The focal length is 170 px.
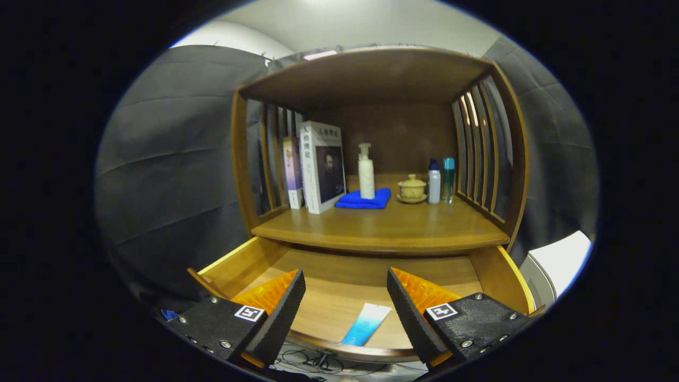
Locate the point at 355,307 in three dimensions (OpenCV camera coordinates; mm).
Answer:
(18, 212, 238)

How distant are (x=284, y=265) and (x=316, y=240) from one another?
15.8 cm

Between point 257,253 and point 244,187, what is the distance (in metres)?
0.173

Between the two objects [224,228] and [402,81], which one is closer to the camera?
[402,81]

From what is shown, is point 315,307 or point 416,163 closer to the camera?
point 315,307

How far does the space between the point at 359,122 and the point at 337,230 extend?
443 mm

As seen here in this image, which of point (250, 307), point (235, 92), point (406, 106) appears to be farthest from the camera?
point (406, 106)

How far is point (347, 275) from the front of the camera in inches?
12.92

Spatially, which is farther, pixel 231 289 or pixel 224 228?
pixel 224 228

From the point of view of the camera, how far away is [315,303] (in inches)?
9.86

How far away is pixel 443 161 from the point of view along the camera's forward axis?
427mm

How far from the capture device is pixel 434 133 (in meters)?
0.494

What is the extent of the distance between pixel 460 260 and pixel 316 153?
45.8cm

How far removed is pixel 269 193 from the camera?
43.3cm

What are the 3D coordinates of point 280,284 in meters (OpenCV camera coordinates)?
(-0.048, 0.075, 0.110)

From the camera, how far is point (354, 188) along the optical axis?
0.624 meters

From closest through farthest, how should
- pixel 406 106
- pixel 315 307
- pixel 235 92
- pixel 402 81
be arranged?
pixel 315 307 → pixel 235 92 → pixel 402 81 → pixel 406 106

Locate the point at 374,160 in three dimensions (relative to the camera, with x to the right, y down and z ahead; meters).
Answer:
(0.103, -0.149, 0.583)

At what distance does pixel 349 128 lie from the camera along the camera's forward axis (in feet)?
1.884

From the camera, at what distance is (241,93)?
0.937 ft

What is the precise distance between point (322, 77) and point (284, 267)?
519 mm

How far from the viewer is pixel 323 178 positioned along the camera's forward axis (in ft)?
1.511

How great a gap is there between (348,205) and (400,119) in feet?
1.251
